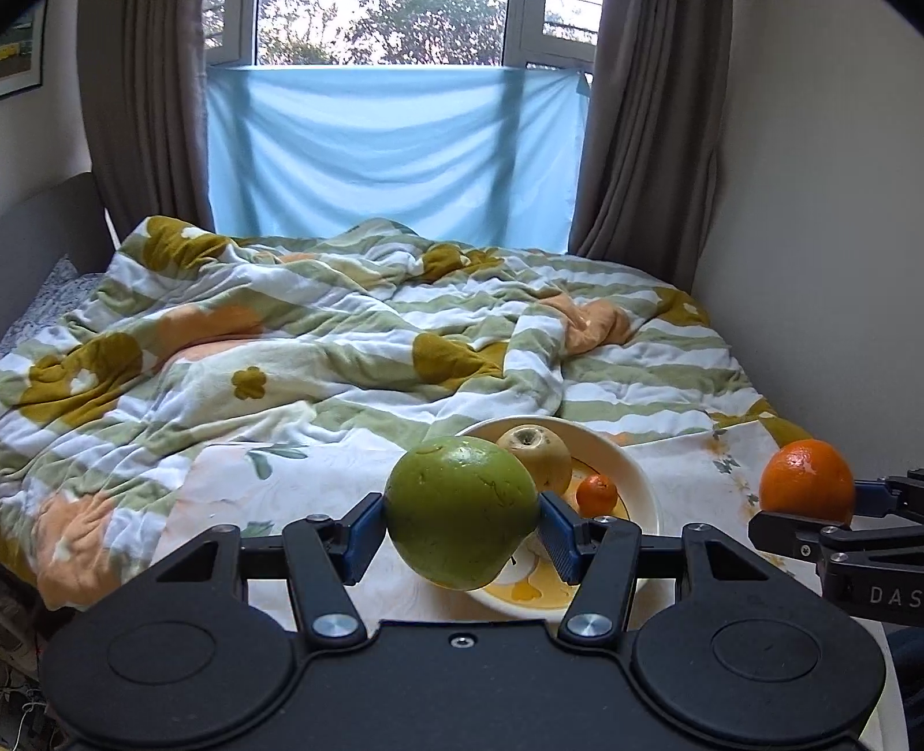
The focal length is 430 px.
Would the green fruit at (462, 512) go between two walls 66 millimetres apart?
Yes.
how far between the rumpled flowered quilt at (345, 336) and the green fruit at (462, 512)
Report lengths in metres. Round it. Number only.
0.70
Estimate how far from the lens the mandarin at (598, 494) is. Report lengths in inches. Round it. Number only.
13
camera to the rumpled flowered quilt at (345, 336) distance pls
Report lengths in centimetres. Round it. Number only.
76
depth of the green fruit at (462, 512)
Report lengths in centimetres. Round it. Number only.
12
